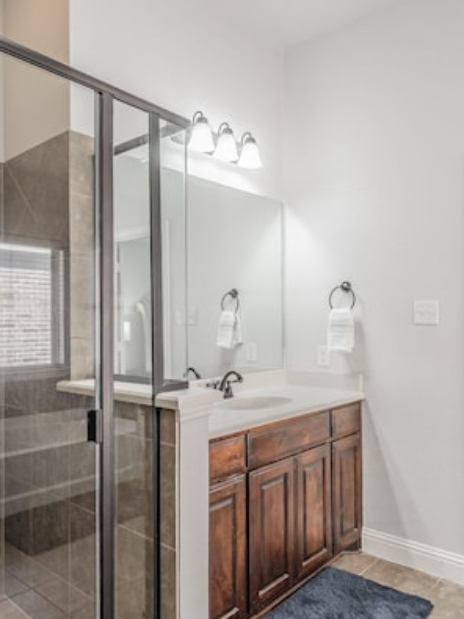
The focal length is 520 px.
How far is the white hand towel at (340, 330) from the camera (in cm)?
280.1
